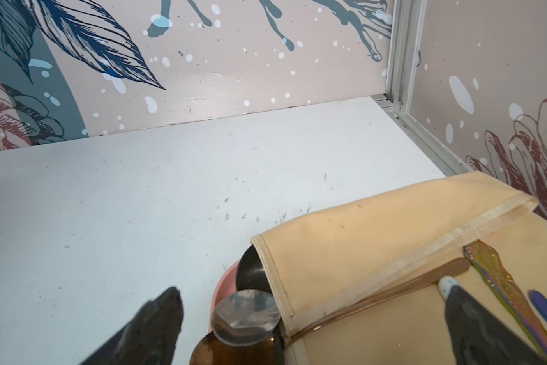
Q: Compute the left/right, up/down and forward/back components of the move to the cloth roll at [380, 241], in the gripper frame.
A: right 2.3 in; down 3.0 in; forward 4.1 in
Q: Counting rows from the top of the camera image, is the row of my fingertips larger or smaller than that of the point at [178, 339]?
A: smaller
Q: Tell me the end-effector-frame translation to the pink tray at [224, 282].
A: left 2.6 in; down 3.5 in; forward 3.0 in
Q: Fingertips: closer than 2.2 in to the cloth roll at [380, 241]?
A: no
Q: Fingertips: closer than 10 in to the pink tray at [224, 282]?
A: yes
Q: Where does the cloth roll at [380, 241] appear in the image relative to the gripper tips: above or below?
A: above
